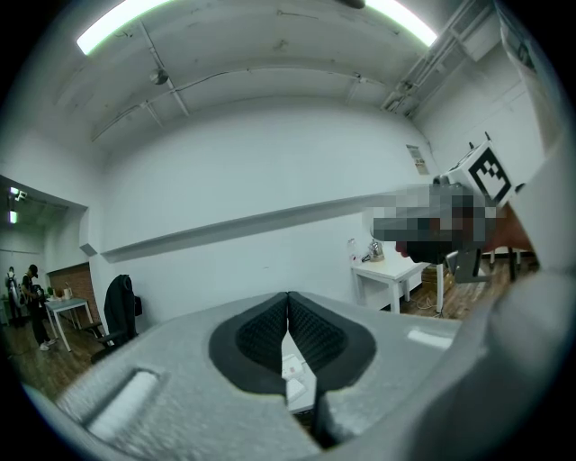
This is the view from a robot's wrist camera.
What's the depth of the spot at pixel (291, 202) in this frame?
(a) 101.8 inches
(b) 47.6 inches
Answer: b
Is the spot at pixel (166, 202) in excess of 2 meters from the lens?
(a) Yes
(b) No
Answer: b
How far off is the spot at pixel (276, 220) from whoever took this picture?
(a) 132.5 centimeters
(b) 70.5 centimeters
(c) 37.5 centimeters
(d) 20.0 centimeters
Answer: a
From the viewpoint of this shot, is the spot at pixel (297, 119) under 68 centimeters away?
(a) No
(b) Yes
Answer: a
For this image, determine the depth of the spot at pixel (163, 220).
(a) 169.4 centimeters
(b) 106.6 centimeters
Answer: b
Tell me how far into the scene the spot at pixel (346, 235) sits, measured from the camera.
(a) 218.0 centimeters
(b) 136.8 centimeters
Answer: b
